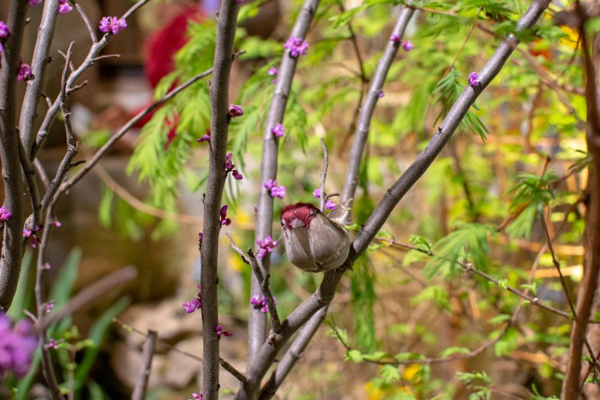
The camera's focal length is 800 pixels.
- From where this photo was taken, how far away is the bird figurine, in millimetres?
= 674
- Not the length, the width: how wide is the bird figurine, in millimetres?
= 69
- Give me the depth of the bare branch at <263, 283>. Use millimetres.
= 687
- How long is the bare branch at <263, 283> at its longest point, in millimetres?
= 97
